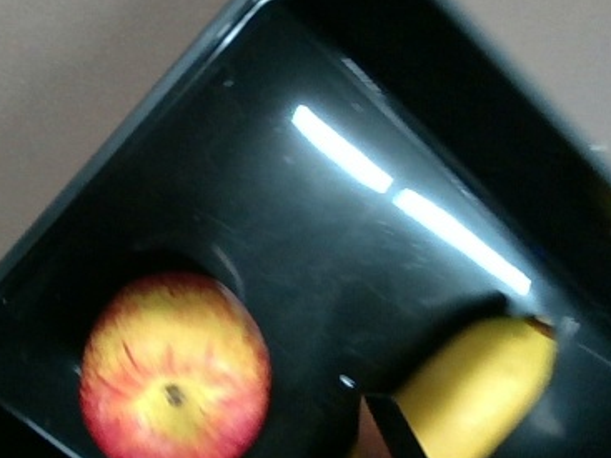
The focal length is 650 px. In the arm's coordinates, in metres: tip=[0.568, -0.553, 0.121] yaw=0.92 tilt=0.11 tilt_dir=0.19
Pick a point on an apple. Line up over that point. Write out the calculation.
Apple: pixel (177, 367)
Going straight down, the gripper lands at: (165, 338)
Error right in the picture ~ 0.004 m
Error up in the picture ~ -0.010 m
Picture right, in the arm's axes = (cos(yaw), sin(yaw)) = (cos(0.92), sin(0.92)) = (0.606, 0.796)
Picture up, in the arm's axes = (-sin(yaw), cos(yaw)) = (-0.796, 0.606)
Move = error right * picture right + error up * picture up = 0.004 * (0.606, 0.796) + (-0.010) * (-0.796, 0.606) = (0.010, -0.003) m
Goal = tip + move = (0.568, -0.553) + (0.010, -0.003) = (0.578, -0.556) m
Length of the move = sqrt(0.010**2 + (-0.003)**2) = 0.010 m
Lined up before moving (within 0.02 m)? 0.010 < 0.02, so yes
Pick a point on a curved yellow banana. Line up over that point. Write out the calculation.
Curved yellow banana: pixel (483, 380)
Going straight down, the gripper lands at: (165, 338)
Error right in the picture ~ 0.132 m
Error up in the picture ~ -0.036 m
Picture right, in the arm's axes = (cos(yaw), sin(yaw)) = (cos(0.92), sin(0.92)) = (0.606, 0.796)
Picture up, in the arm's axes = (-sin(yaw), cos(yaw)) = (-0.796, 0.606)
Move = error right * picture right + error up * picture up = 0.132 * (0.606, 0.796) + (-0.036) * (-0.796, 0.606) = (0.109, 0.083) m
Goal = tip + move = (0.568, -0.553) + (0.109, 0.083) = (0.677, -0.470) m
Length of the move = sqrt(0.109**2 + 0.083**2) = 0.137 m
Lined up before moving (within 0.02 m)? 0.137 >= 0.02, so no
